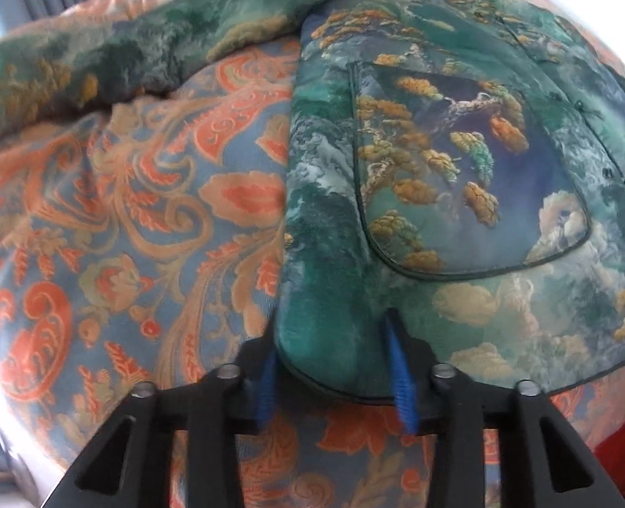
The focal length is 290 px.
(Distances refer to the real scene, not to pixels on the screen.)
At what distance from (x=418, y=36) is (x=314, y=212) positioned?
0.21 metres

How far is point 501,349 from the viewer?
9.7 cm

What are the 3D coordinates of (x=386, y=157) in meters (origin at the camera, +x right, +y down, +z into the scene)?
(0.036, -0.048, 0.136)

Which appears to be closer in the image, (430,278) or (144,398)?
(144,398)

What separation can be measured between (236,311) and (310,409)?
0.06 metres

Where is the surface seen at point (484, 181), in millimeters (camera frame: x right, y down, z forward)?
(87, -37, 126)

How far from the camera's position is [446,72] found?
16.6 centimetres

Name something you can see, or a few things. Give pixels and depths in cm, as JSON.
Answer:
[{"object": "orange patterned bedspread", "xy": [124, 213], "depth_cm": 14.7}]

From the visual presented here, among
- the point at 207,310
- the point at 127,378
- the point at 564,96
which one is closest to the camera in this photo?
the point at 127,378

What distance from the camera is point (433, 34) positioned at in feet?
0.66

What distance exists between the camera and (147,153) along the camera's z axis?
168mm

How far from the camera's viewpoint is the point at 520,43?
223mm

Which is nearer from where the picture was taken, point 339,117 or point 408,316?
point 408,316

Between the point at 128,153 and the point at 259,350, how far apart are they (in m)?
0.17

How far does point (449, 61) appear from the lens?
6.74 inches

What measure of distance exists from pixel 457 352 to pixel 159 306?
14.1 cm

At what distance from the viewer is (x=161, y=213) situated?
149 mm

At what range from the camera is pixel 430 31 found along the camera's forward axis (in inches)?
8.01
